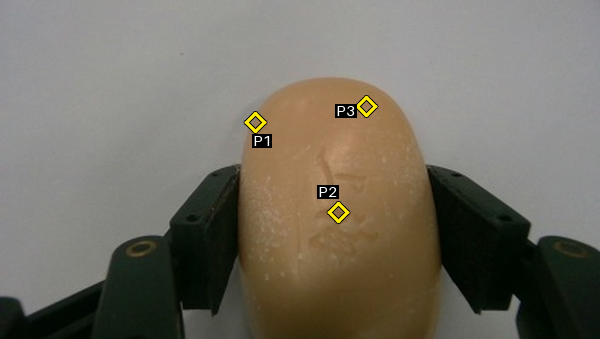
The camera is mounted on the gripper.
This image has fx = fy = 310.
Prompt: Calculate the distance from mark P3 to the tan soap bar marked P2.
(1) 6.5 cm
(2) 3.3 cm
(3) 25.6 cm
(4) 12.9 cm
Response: (2) 3.3 cm

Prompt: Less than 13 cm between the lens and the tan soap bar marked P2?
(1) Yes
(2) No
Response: (1) Yes

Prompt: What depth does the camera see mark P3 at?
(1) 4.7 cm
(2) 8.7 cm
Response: (2) 8.7 cm

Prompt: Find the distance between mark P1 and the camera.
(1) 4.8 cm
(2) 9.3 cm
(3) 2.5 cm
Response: (2) 9.3 cm

